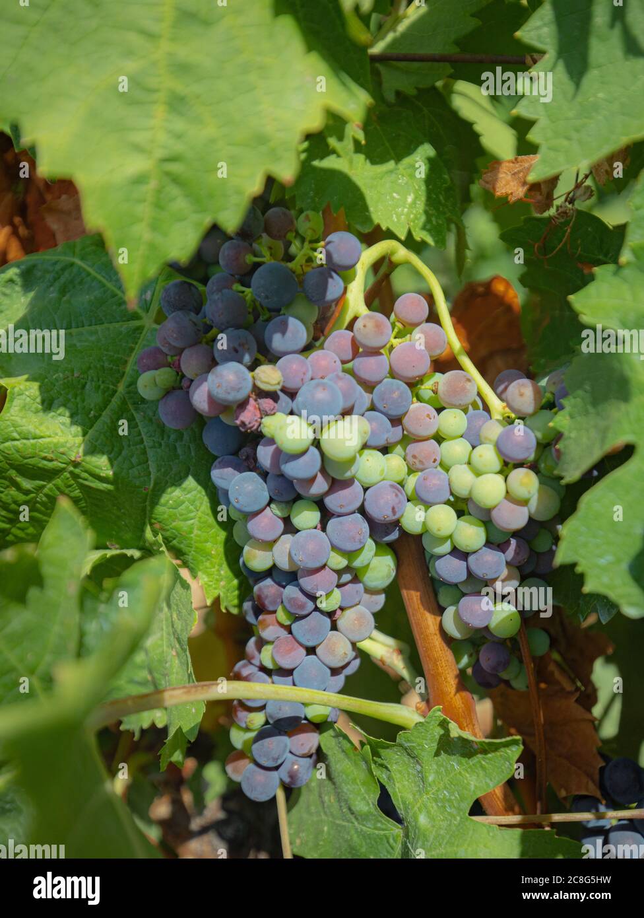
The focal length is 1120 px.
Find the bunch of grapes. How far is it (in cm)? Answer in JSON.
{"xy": [346, 473], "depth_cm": 34.2}
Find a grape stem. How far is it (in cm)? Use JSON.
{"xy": [248, 690], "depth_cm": 34.5}
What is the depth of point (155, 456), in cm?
37.9
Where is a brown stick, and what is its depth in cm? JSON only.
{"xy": [441, 656], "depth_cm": 37.3}
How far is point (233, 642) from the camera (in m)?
0.448
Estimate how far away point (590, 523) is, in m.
0.310
